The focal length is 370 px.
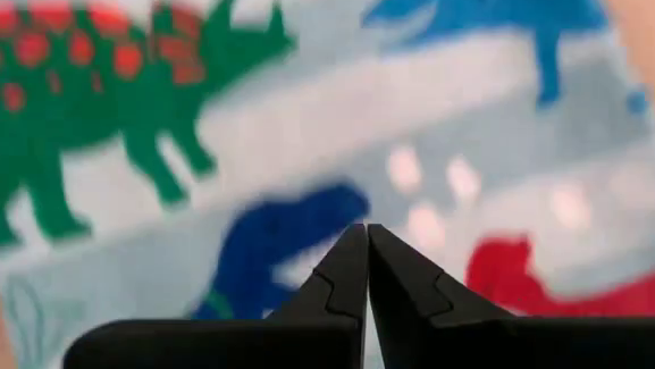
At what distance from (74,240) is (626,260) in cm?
26.3

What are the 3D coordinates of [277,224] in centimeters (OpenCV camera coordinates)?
(-2.4, 1.9, 17.6)

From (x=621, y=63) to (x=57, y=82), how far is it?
0.287m

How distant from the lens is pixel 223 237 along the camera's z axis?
6.94 inches

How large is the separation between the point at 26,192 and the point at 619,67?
0.991ft

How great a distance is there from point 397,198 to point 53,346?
175 mm

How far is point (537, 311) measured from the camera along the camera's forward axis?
0.548 ft

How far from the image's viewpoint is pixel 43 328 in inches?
6.85

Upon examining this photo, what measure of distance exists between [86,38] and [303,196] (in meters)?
0.140

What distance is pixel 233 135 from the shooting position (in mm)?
182

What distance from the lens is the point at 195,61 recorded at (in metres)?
0.187

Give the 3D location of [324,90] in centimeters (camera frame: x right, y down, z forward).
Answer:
(-0.2, -4.7, 18.3)

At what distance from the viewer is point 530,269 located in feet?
0.557

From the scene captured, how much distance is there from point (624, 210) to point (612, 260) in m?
0.025

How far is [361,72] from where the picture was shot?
184 mm

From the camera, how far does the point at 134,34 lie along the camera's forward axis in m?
0.190

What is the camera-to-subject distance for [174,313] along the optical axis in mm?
172

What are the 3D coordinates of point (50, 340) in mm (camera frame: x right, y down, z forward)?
(-129, 72, 173)
